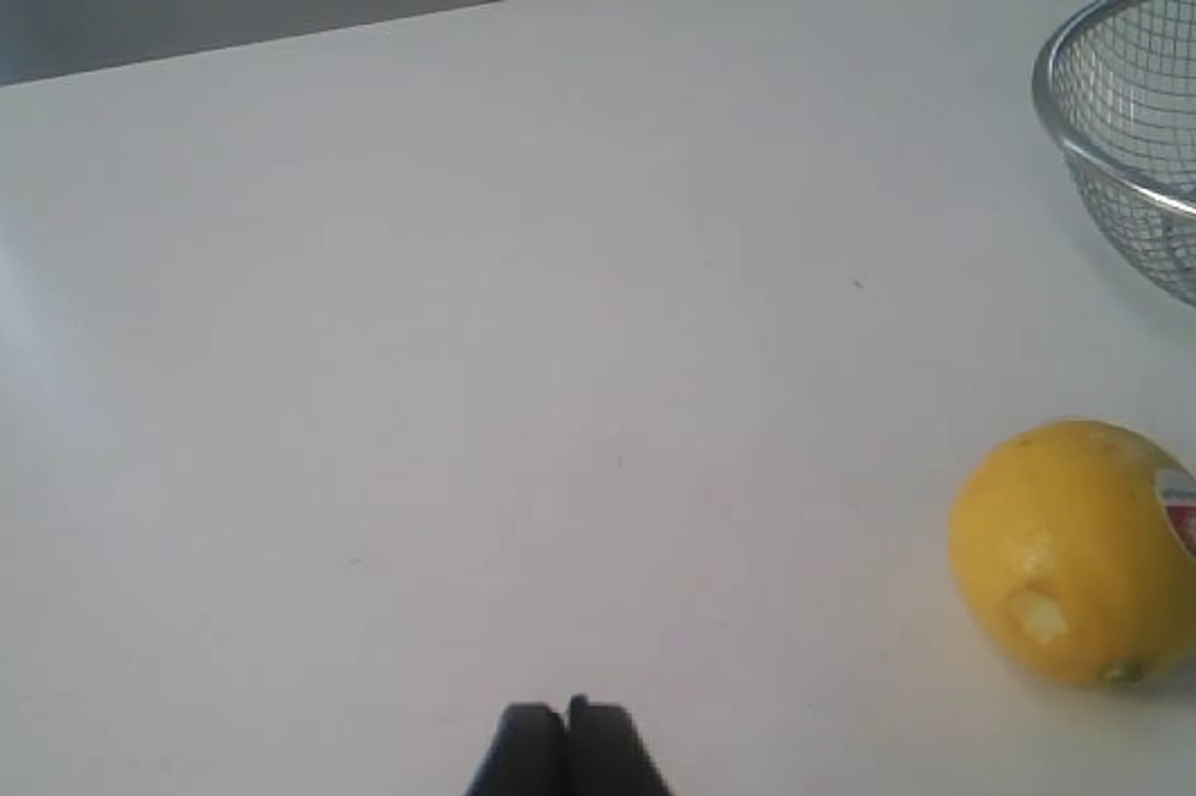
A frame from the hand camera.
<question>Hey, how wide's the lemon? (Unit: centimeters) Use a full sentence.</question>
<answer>The physical width of the lemon comes out to 6.1 cm.</answer>
